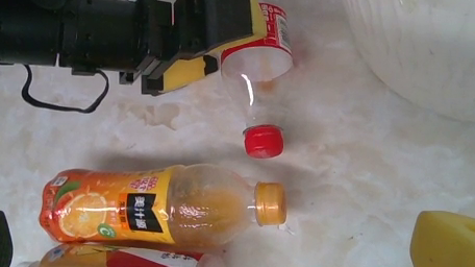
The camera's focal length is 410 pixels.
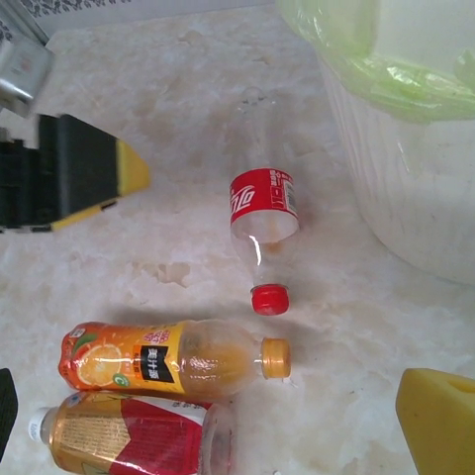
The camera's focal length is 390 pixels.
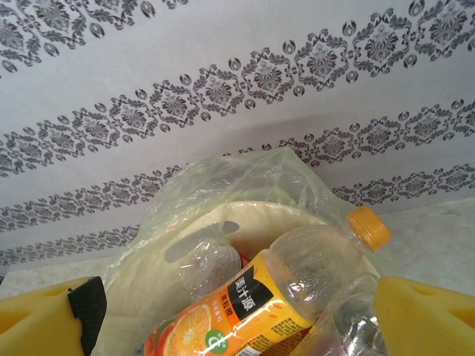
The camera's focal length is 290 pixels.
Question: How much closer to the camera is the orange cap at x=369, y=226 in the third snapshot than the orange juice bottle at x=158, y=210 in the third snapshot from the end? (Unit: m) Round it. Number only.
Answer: 0.09

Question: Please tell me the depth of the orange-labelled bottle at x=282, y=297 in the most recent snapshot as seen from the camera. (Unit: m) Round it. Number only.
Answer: 0.19

